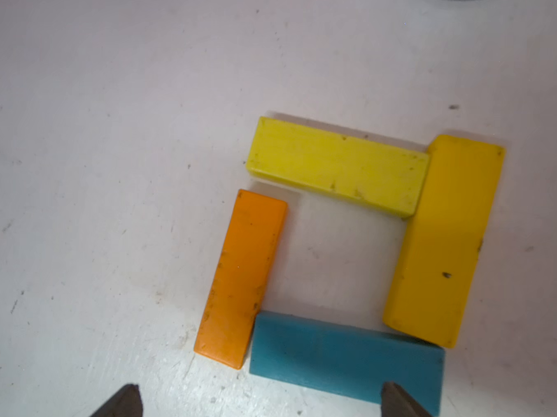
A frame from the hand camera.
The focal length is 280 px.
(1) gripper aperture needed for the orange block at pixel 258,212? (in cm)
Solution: Somewhere near 2.8 cm.
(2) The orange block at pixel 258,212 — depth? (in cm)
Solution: I'd estimate 15.0 cm.
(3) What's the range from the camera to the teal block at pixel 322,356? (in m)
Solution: 0.139 m.
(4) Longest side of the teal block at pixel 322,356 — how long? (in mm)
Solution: Around 92 mm long.
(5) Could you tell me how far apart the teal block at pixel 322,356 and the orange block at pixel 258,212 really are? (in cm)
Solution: 7.7 cm
